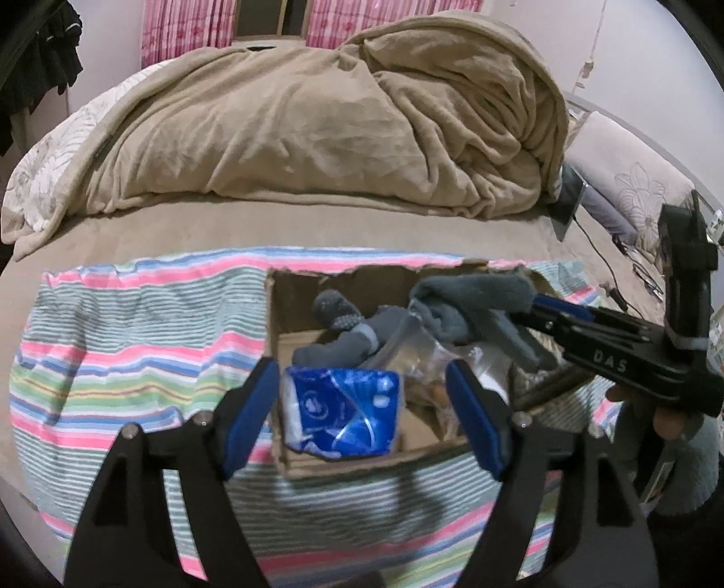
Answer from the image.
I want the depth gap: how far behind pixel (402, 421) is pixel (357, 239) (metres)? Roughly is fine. 0.17
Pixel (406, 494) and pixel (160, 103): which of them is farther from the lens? pixel (160, 103)
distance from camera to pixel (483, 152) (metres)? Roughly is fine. 0.41
